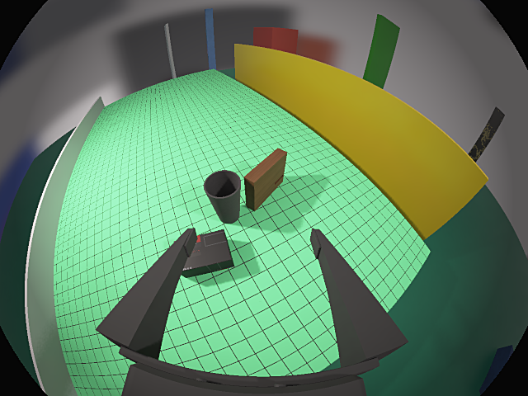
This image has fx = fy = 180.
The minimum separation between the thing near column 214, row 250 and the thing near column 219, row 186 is 0.031 m.
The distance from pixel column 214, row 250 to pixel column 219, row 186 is 0.129 m.
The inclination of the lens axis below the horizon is 53 degrees.
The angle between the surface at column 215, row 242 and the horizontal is 0 degrees.
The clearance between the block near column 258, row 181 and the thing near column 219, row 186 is 0.011 m.
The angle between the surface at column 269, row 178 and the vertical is 0 degrees.
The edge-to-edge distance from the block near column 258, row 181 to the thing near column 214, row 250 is 0.089 m.
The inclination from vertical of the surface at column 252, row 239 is 90 degrees.
